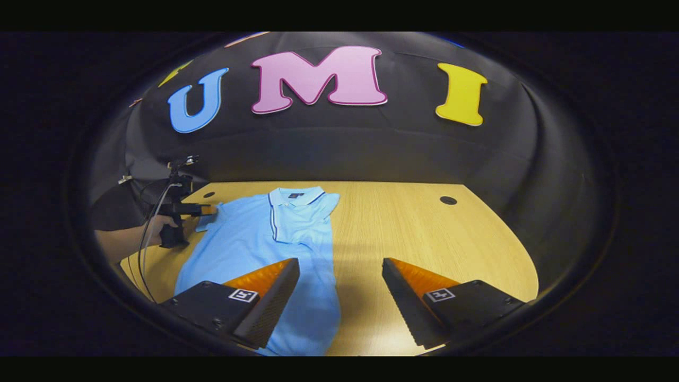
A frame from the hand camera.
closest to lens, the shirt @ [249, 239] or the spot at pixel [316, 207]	shirt @ [249, 239]
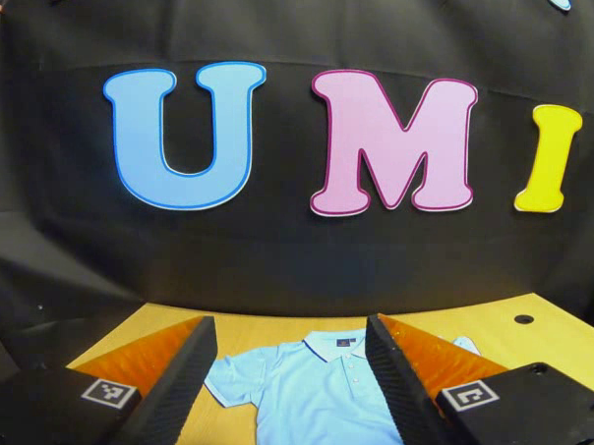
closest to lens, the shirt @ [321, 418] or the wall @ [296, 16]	shirt
